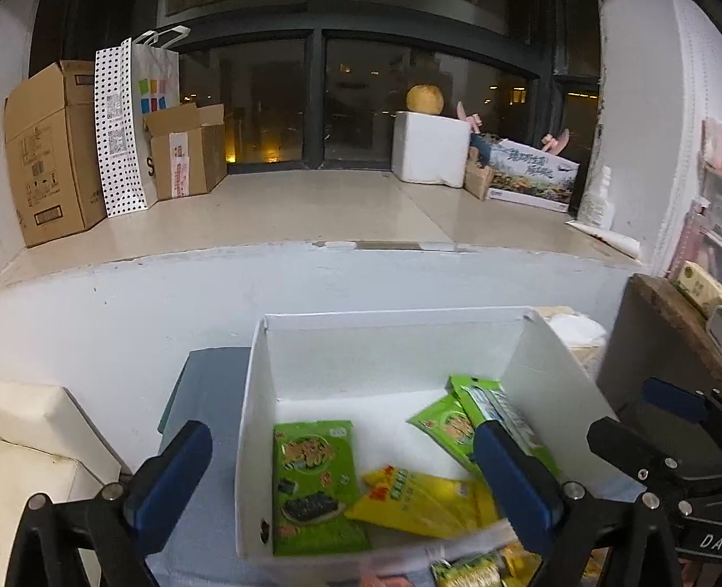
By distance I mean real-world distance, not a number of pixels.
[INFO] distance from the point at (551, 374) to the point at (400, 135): 65 cm
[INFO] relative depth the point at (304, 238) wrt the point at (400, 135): -31 cm
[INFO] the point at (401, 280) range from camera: 44 cm
